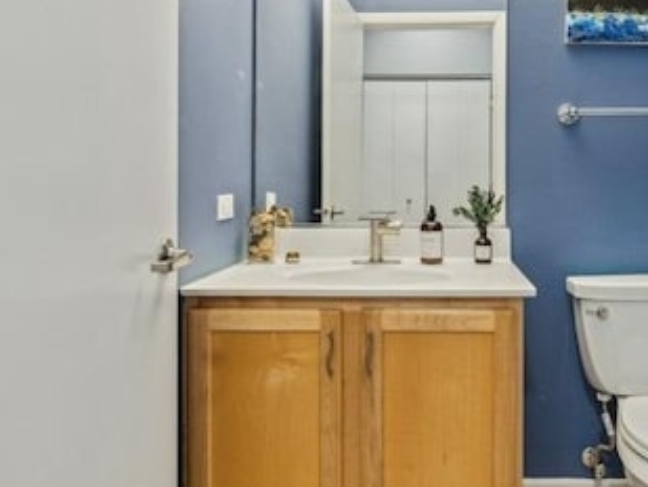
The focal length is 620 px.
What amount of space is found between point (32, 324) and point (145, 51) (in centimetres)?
53

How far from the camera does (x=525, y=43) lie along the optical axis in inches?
77.2

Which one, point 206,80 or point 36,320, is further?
point 206,80

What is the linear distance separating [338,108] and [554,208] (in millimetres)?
811

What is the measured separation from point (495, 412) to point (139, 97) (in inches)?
42.7

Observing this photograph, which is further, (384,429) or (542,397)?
(542,397)

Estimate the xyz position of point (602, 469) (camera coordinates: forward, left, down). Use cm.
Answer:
(198, -93, 75)

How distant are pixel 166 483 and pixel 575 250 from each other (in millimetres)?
1385

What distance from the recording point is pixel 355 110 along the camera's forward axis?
6.83 feet

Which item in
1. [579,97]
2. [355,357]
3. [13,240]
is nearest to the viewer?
[13,240]

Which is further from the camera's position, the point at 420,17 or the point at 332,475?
the point at 420,17

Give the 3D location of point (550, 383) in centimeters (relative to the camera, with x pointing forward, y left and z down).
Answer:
(203, -77, 47)

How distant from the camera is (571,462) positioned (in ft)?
6.68

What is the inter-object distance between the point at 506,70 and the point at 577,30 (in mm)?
274

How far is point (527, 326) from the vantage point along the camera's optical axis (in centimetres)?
203

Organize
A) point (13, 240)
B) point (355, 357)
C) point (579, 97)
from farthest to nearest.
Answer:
point (579, 97), point (355, 357), point (13, 240)

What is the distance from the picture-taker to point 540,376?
6.67 feet

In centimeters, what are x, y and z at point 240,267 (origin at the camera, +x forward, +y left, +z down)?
(199, 24, 7)

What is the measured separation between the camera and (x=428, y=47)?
6.59ft

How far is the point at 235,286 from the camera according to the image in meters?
1.63

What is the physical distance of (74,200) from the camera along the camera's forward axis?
3.20 feet

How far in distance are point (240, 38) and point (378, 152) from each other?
0.57m

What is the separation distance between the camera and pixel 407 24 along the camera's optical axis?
2.01 meters
